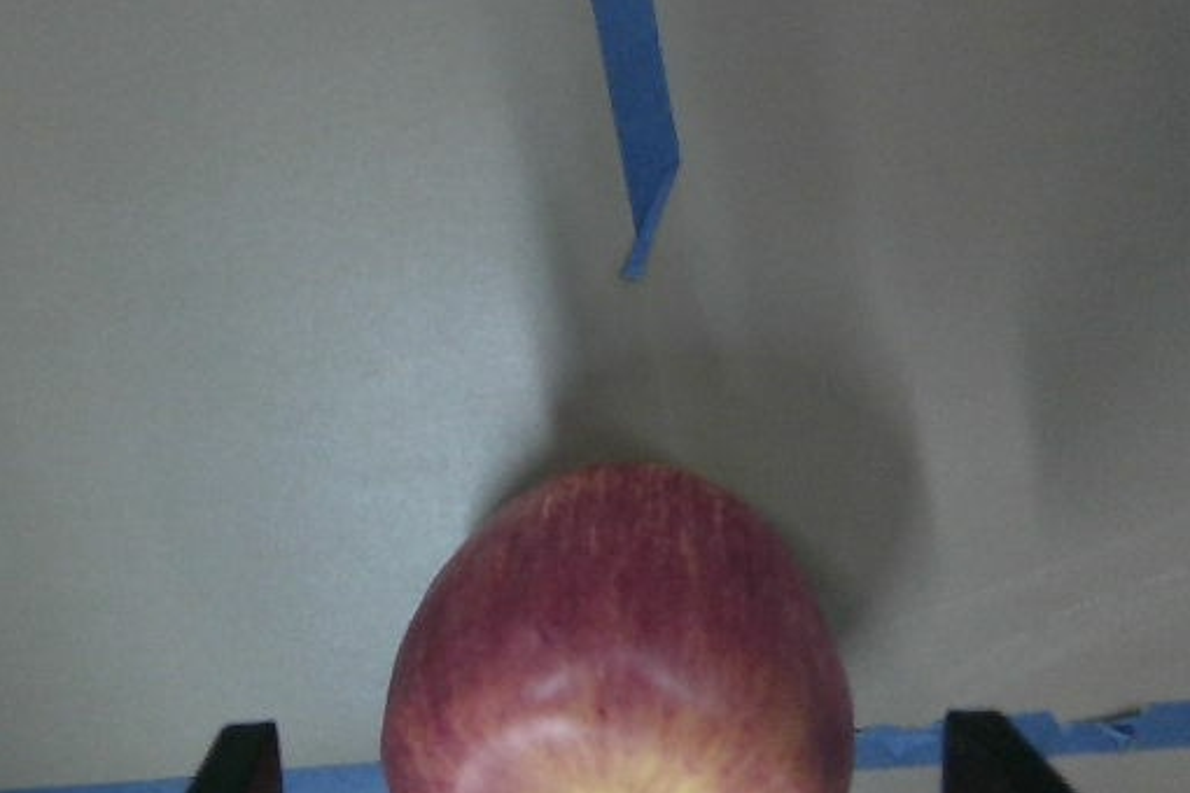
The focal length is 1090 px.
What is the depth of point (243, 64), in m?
0.197
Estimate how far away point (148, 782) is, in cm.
24.7
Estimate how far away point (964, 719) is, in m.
0.141
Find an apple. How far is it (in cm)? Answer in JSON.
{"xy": [617, 728], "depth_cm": 15.8}
